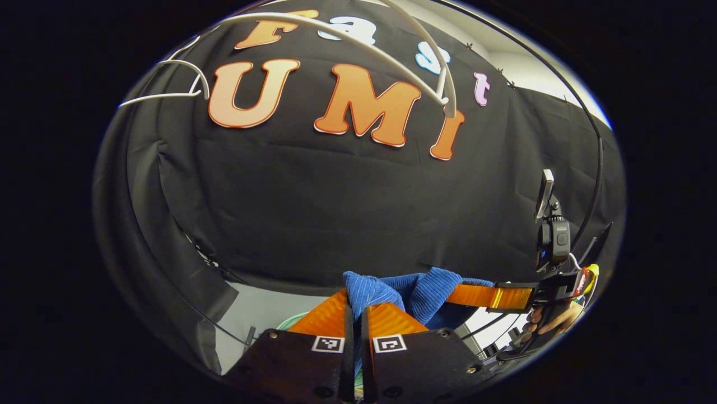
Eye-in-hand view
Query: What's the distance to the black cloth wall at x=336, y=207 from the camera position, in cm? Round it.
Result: It's 62 centimetres away.
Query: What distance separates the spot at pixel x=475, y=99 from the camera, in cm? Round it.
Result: It's about 51 centimetres away.
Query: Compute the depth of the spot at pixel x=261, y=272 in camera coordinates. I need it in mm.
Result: Somewhere near 620 millimetres.
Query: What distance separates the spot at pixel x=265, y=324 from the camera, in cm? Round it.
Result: Somewhere near 43 centimetres.
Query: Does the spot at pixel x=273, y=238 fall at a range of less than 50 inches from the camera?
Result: Yes
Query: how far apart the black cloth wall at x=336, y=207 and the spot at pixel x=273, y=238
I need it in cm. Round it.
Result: Somewhere around 27 centimetres.
